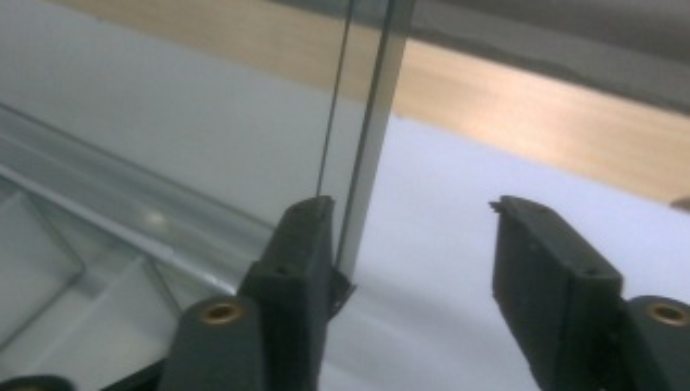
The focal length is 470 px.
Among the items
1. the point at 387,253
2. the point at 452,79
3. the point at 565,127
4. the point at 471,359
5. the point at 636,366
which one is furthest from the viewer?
the point at 452,79

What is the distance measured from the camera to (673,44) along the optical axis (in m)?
1.444

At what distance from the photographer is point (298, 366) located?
7.2cm

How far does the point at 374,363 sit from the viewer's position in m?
0.148

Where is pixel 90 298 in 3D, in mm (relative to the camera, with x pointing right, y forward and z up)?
(-87, 165, -35)

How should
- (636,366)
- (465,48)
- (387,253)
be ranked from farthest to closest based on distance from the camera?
(465,48)
(387,253)
(636,366)

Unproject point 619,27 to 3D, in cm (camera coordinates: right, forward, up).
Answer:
(91.6, 152.2, 56.2)

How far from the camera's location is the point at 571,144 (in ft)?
0.777

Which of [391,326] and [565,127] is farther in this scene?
[565,127]

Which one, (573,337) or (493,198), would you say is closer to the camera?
(573,337)

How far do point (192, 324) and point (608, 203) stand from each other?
0.179m

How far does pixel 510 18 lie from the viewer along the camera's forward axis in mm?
1566

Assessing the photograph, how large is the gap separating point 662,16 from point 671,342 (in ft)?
6.394

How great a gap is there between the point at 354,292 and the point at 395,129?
0.086 metres

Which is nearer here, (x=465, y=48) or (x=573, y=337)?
(x=573, y=337)

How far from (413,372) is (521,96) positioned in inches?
7.16

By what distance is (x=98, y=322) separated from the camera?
0.120 metres

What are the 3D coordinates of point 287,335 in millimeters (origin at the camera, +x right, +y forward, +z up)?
(-9, 72, -21)

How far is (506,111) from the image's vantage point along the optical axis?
0.841ft

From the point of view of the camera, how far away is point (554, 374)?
0.071 metres

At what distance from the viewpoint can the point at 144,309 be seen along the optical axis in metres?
0.134

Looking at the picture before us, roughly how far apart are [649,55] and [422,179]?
5.181ft

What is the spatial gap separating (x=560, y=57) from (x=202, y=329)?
157.1cm
